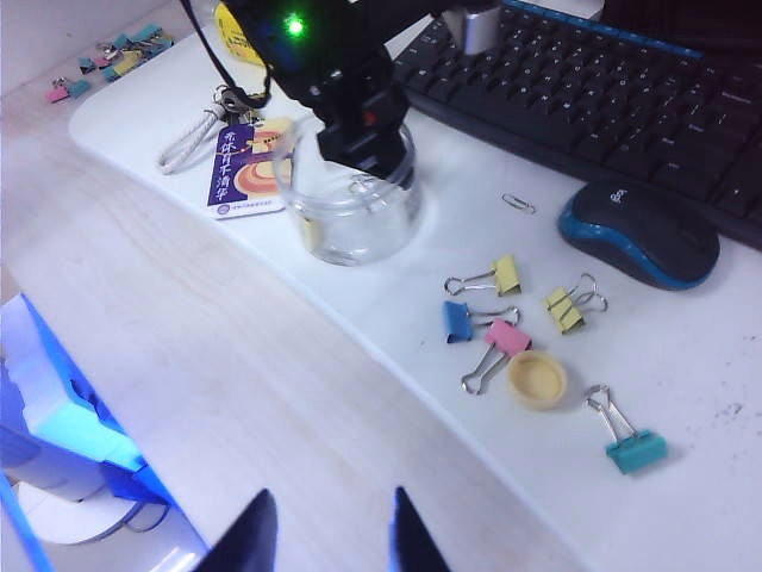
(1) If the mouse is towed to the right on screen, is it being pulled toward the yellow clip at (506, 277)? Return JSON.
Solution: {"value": "no"}
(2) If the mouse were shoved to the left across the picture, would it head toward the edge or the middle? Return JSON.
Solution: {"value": "the middle"}
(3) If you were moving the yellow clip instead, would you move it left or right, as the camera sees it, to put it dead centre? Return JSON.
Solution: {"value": "left"}
